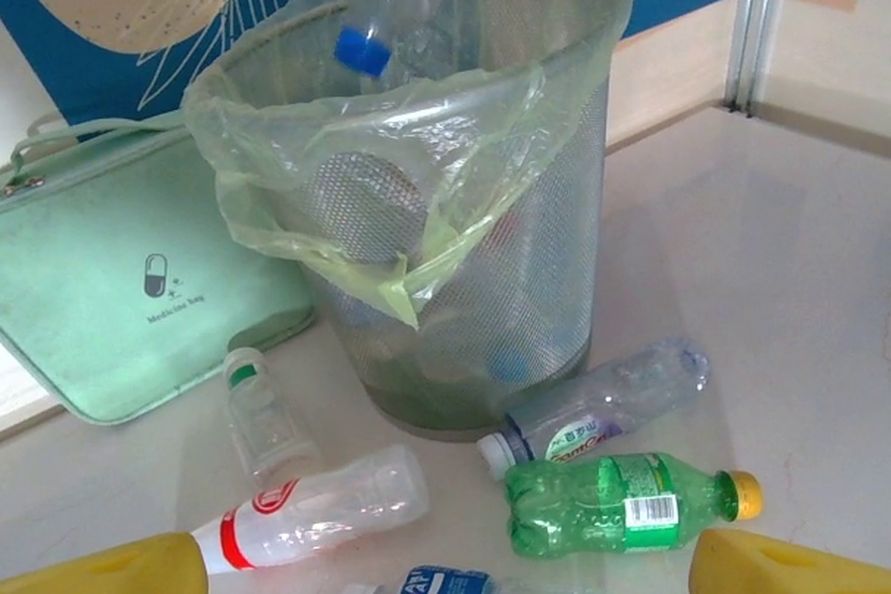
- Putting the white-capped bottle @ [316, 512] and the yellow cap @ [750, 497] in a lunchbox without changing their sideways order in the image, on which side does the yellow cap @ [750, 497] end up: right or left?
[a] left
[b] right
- [b]
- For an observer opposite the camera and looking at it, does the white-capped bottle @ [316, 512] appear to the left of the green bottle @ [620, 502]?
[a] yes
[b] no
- [b]
